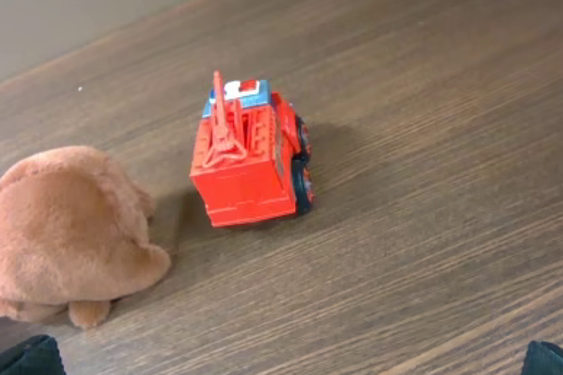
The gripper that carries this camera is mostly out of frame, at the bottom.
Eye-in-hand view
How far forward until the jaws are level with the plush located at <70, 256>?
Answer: 13.3 centimetres ahead.
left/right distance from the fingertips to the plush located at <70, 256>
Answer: It's 11.5 centimetres left.
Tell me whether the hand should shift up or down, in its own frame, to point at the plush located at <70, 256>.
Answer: Move the gripper down.
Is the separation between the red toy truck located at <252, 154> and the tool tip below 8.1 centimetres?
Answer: nope
